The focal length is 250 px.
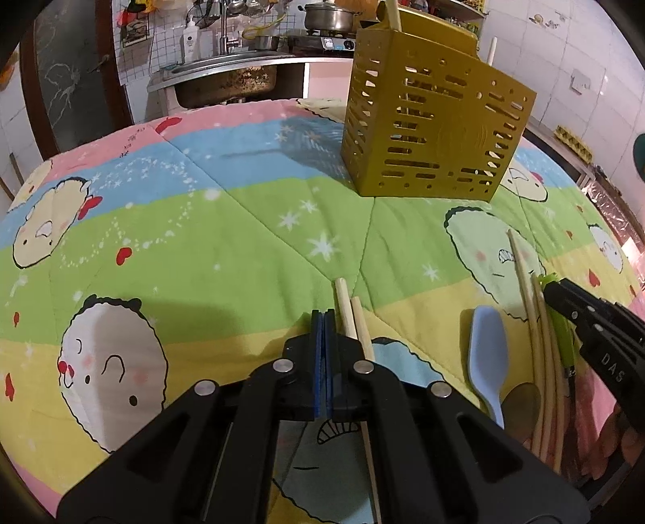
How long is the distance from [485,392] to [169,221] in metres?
0.230

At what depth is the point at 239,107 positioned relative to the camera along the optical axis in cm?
27.8

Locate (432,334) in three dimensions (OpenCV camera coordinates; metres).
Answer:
(0.060, 0.042, 0.122)

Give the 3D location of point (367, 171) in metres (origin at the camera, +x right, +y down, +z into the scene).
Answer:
(0.034, -0.063, 0.176)

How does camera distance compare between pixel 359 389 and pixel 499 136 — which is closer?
pixel 359 389

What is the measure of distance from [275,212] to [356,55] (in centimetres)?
14.7

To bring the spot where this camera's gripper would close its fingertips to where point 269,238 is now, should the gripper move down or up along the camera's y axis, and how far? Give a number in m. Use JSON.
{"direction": "up", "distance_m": 0.046}

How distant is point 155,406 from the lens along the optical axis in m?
0.085

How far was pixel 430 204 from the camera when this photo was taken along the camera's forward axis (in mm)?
191

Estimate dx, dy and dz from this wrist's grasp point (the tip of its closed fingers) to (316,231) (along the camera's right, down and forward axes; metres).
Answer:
(-0.003, -0.051, 0.030)

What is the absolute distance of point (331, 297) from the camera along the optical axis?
0.438 feet

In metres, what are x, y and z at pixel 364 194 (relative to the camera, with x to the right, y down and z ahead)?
(0.033, -0.050, 0.191)

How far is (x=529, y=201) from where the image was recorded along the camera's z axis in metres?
0.219

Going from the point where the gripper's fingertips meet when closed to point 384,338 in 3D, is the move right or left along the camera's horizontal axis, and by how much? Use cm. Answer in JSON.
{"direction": "right", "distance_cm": 3.2}

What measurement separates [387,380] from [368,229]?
11.2 centimetres

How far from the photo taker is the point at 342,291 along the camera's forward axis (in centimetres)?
13.5

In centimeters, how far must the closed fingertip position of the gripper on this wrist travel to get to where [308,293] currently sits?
1.7

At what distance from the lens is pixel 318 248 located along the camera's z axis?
0.153 meters

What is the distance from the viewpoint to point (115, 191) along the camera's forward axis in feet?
0.562

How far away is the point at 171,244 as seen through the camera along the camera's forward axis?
0.472ft

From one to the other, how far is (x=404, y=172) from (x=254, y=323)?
0.500 feet

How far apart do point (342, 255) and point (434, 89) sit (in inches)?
5.09

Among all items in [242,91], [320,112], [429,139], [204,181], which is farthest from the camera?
[242,91]

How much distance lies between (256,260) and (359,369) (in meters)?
0.092

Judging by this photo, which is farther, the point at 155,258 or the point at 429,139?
the point at 429,139

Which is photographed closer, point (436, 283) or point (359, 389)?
point (359, 389)

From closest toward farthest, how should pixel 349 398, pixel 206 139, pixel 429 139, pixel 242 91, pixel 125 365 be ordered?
pixel 349 398 → pixel 125 365 → pixel 429 139 → pixel 206 139 → pixel 242 91
